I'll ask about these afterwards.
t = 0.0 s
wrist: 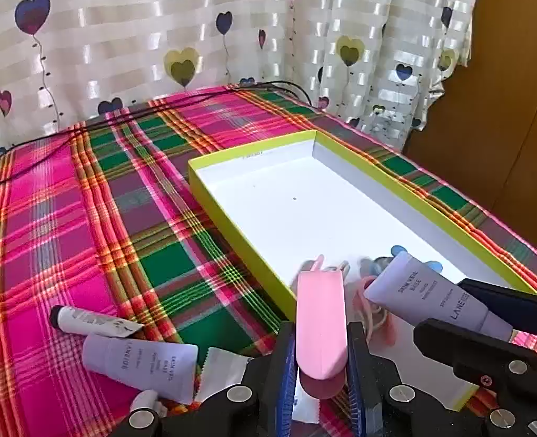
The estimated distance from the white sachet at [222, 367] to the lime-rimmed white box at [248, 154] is 212 millimeters.
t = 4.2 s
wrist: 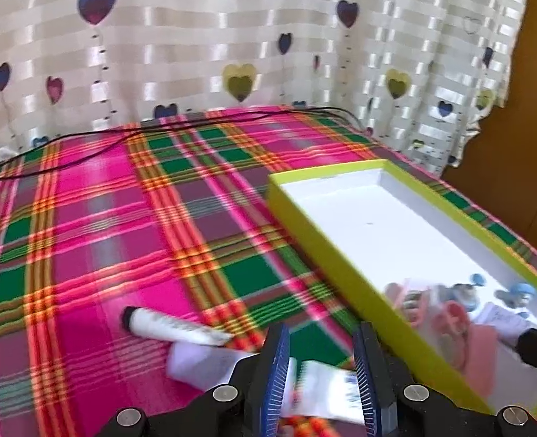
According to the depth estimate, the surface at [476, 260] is 265 millimeters from the camera.
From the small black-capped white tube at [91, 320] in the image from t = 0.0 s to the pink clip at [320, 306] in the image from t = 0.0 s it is 151 millimeters.
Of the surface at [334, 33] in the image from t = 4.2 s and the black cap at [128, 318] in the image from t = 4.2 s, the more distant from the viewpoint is the surface at [334, 33] in the image from t = 4.2 s.
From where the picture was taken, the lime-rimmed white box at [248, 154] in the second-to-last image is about 323 millimeters away.
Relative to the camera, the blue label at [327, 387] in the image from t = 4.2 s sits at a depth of 162 millimeters.
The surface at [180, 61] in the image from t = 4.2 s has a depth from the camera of 492 millimeters.
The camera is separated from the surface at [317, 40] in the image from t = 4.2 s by 608 millimeters.
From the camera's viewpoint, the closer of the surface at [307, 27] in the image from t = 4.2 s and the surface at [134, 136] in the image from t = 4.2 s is the surface at [134, 136] in the image from t = 4.2 s.
